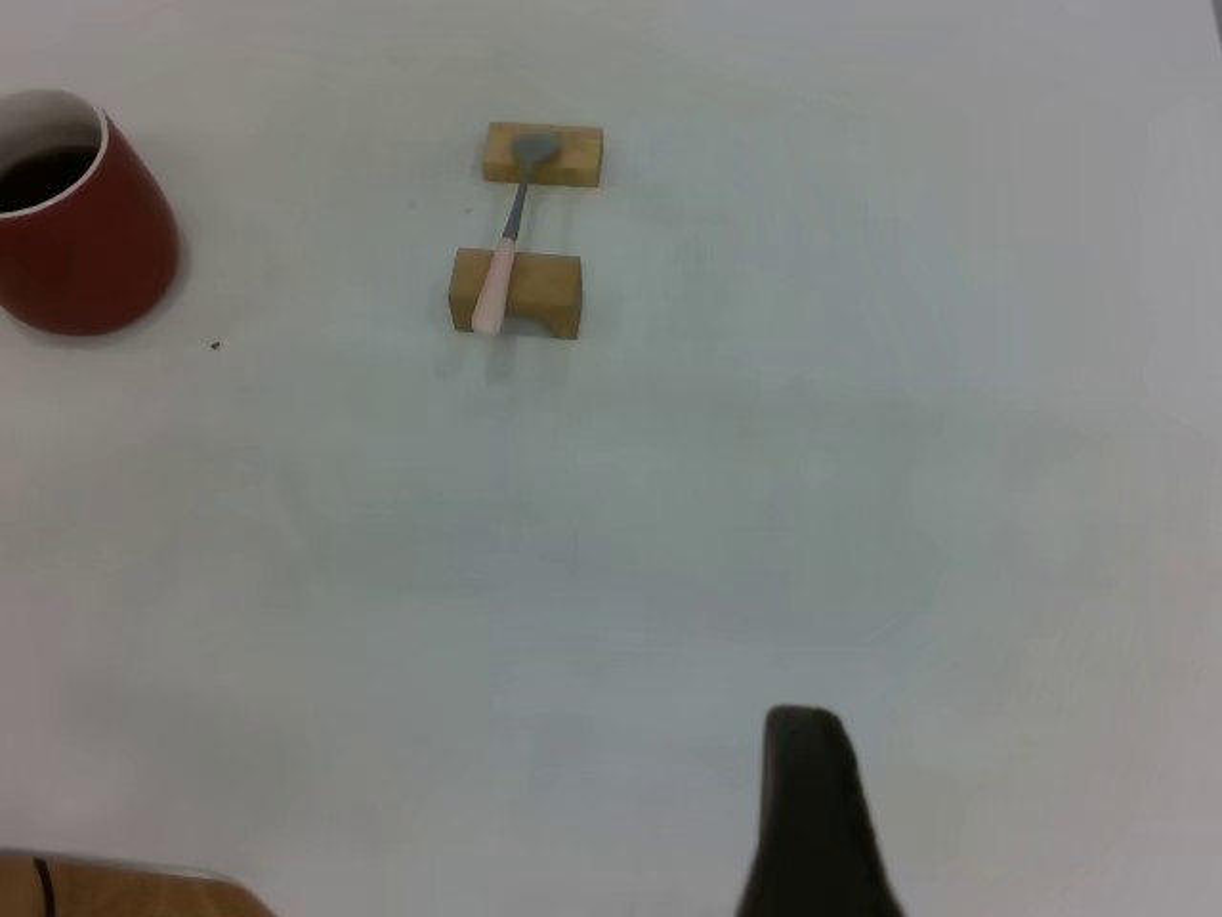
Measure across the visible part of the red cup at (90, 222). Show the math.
True span ≈ 10.6 cm
Endpoints: (90, 104), (90, 335)
Apparent span = 335 - 104 = 231 px
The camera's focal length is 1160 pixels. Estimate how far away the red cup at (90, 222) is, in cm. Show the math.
Depth = focal length · true span / apparent span = 1160 · 10.6 / 231 = 53.2 cm
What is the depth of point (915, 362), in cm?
56.2
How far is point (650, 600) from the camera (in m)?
0.502
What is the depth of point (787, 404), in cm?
55.0
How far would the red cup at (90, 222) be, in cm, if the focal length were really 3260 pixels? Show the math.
Depth = focal length · true span / apparent span = 3260 · 10.6 / 231 = 149.6 cm
